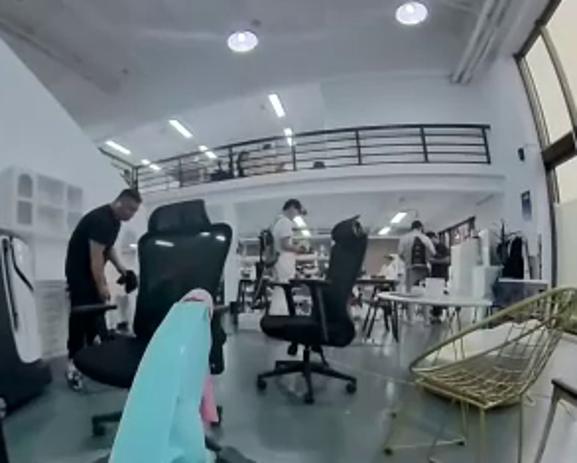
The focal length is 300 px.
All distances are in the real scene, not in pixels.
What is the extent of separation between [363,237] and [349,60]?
5000mm

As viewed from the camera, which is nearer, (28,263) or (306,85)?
(28,263)

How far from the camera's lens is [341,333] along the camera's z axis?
167.1cm

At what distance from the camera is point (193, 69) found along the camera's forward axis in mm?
5535

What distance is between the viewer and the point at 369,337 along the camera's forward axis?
3.344 metres

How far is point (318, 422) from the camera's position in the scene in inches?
51.81

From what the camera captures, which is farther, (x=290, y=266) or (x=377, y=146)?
(x=377, y=146)

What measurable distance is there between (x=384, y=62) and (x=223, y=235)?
572.6cm

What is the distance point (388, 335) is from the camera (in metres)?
3.457

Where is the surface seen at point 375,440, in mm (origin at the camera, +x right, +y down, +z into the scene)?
(451, 875, 1177)

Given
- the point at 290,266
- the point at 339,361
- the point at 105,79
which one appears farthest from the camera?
the point at 105,79

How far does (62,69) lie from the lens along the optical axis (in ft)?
15.260

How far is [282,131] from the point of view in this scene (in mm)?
7398

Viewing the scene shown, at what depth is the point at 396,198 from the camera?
5484mm

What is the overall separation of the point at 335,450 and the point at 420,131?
5408 millimetres

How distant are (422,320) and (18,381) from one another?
15.779 feet

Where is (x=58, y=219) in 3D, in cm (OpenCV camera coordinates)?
(-217.2, -23.0, 234.0)

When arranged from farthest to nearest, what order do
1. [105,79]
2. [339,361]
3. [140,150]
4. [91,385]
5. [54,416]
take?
1. [140,150]
2. [105,79]
3. [339,361]
4. [91,385]
5. [54,416]

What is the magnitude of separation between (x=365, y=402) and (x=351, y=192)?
4061mm

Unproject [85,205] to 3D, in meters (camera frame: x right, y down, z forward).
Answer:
(-2.252, -0.406, 2.920)

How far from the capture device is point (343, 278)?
70.51 inches

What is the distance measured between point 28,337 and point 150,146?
22.082ft

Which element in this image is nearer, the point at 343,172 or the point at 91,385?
the point at 91,385
